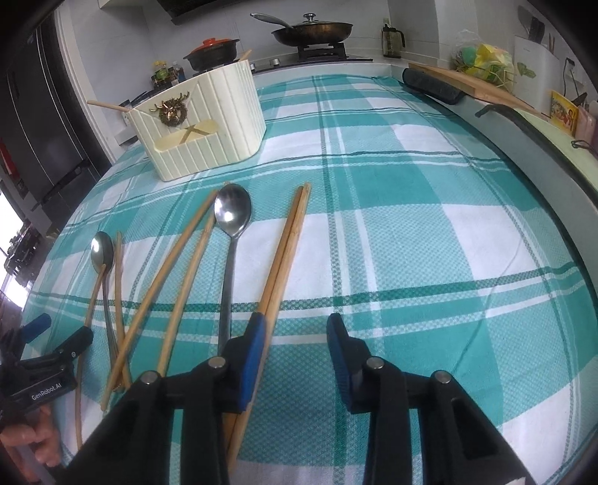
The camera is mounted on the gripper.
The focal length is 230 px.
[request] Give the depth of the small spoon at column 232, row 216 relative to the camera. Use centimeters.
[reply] 18.1 centimeters
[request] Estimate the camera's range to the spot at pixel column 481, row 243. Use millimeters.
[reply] 134 millimeters
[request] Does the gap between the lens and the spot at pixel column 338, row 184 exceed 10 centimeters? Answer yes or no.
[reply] yes
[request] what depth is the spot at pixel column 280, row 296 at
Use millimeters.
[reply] 140 millimeters
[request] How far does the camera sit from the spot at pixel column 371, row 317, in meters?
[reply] 0.124 meters
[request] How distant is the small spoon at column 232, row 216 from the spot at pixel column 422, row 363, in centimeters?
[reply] 17.1 centimeters
